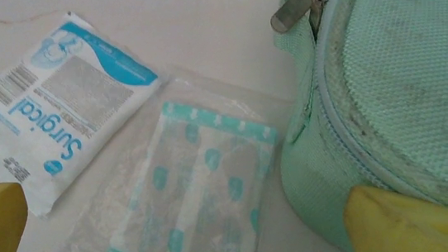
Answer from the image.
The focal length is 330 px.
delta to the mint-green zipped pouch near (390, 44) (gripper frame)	6.5 cm to the right, 3.8 cm up, 3.0 cm forward
